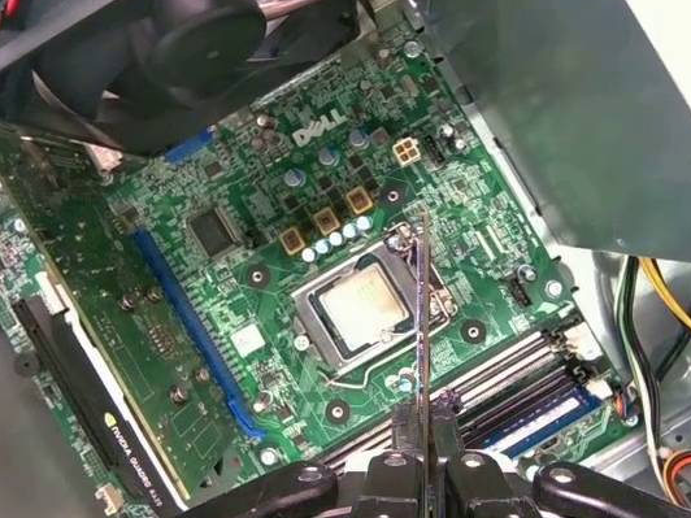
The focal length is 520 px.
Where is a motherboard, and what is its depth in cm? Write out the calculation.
Pixel: (233, 278)
Edge pixels: (44, 367), (529, 225)
Size in the image = √((529 − 44)² + (367 − 225)²) = 505 px
Physical size ≈ 23.6 cm
Depth = focal length × physical size / size in the image = 520 × 23.6 / 505 = 24.3 cm
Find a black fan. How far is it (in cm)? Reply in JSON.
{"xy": [207, 34], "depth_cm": 13.9}
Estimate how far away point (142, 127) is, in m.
0.173
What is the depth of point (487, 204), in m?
0.246
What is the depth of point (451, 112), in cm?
24.6
